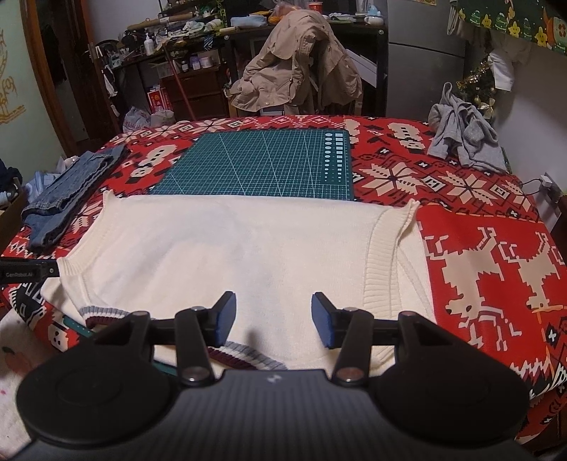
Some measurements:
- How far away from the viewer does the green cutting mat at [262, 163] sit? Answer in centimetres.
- ~40.6 centimetres.
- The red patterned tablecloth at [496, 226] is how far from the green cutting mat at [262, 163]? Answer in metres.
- ~0.359 metres.
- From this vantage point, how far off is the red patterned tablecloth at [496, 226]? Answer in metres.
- ~0.247 metres.
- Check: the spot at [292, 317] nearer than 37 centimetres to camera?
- Yes.
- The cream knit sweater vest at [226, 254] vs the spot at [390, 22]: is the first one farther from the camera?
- No.
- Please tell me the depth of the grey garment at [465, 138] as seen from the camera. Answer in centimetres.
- ~34.6 centimetres.
